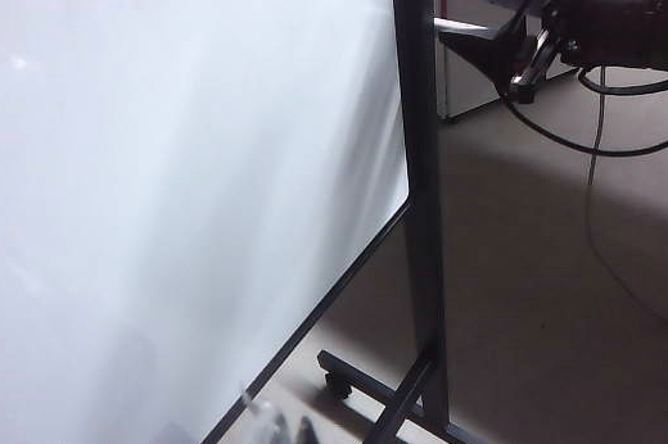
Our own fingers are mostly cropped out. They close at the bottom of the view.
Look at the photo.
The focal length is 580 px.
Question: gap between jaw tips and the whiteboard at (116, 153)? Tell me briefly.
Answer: 24.2 centimetres, roughly.

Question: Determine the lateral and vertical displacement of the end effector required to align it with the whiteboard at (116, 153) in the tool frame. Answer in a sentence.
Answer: Move the gripper 11.1 centimetres to the left and 4.3 centimetres down.

